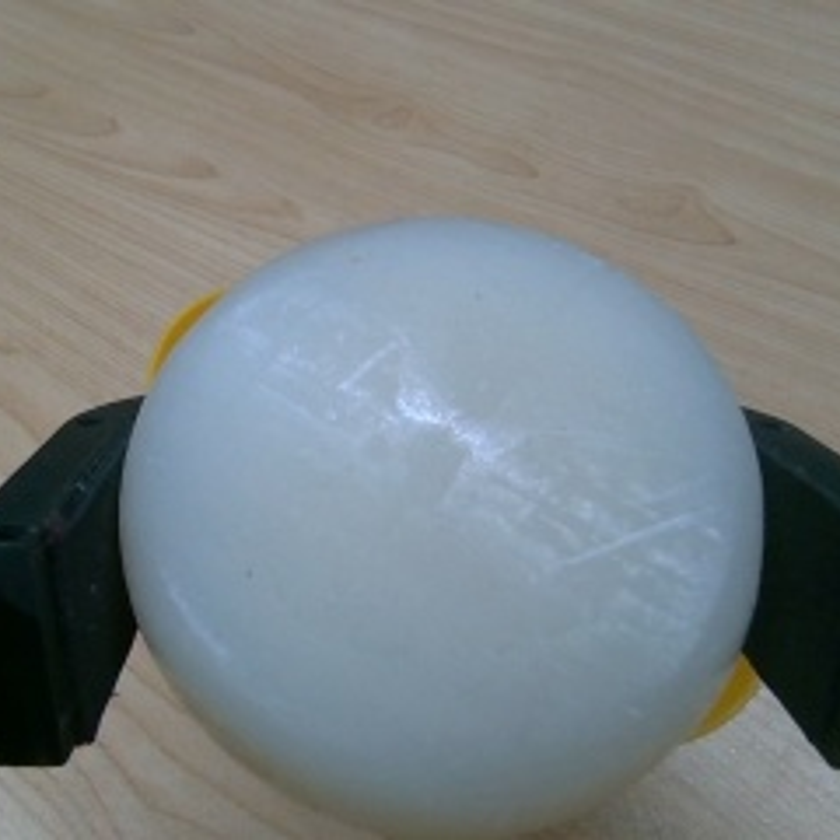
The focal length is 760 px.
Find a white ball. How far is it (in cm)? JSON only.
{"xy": [442, 519], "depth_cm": 6.8}
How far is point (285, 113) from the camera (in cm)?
28.6
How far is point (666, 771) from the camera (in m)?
0.162
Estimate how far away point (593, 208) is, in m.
0.250
